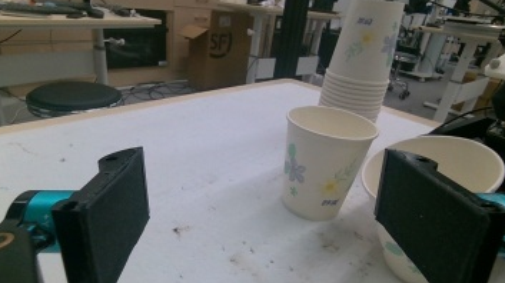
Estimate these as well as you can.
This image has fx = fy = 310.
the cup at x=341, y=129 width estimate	5.7 centimeters
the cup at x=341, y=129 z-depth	27.8 centimeters
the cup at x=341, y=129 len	9.8 centimeters
